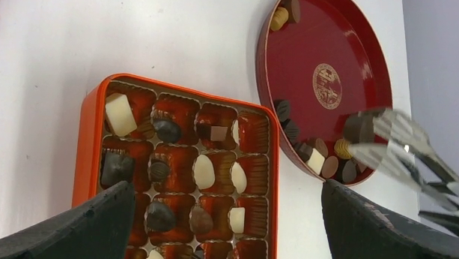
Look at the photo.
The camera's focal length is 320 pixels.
To find the red plate @ (322, 67) in a copy of this photo rotated 180 degrees, should you look on the right or left? Left
To tow the red plate @ (322, 67) toward the nearer side edge of the picture, do you pull it right? Yes
